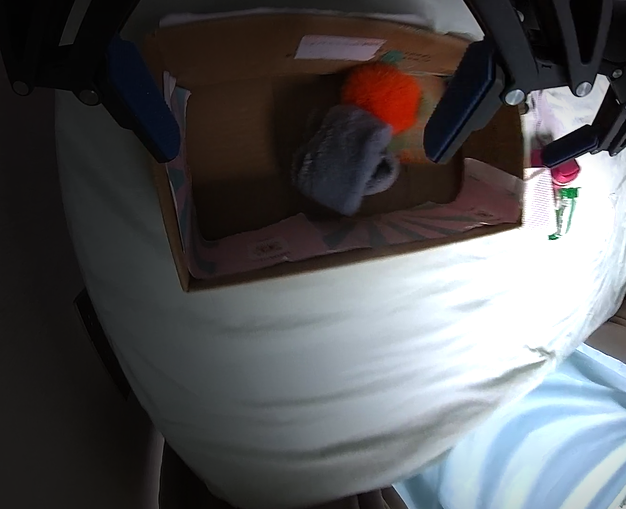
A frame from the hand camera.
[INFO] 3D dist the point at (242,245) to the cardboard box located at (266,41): 15.2 centimeters
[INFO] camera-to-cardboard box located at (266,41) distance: 15.0 centimeters
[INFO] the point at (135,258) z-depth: 23.5 centimeters
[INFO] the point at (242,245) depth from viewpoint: 22.0 centimeters
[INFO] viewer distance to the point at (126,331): 25.3 centimeters
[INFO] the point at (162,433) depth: 30.3 centimeters
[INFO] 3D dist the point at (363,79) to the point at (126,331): 33.5 centimeters
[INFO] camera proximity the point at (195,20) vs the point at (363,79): The point at (195,20)
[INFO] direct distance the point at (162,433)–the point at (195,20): 44.8 centimeters
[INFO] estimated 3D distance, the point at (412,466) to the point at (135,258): 56.9 centimeters
